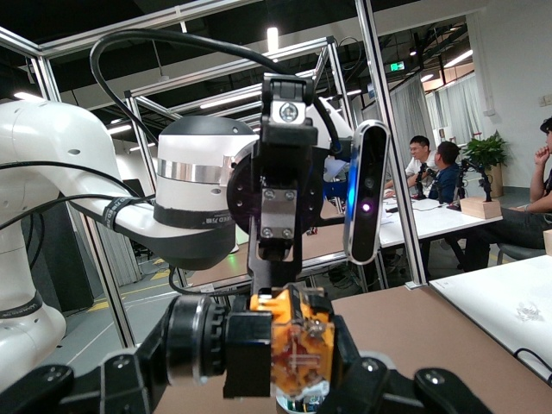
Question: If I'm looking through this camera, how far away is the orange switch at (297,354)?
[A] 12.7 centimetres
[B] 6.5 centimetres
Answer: [A] 12.7 centimetres

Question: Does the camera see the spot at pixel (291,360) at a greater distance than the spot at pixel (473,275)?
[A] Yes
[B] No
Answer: [B] No

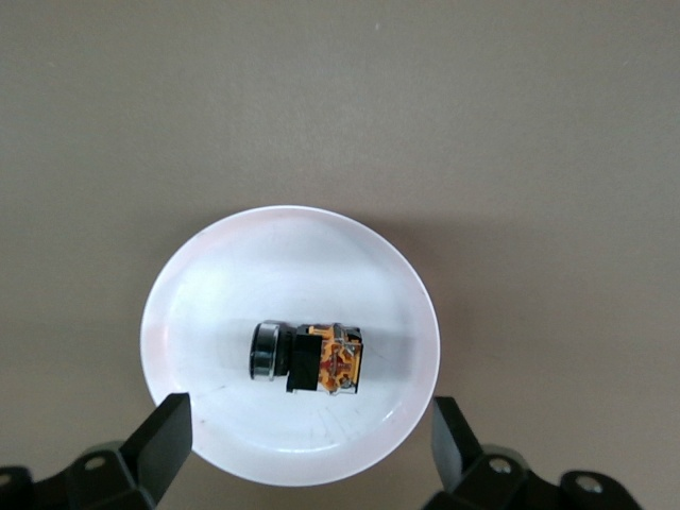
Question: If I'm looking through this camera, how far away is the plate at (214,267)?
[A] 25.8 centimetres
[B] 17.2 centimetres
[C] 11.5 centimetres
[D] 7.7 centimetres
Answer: [A] 25.8 centimetres

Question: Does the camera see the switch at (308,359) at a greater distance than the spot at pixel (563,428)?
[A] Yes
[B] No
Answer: [B] No

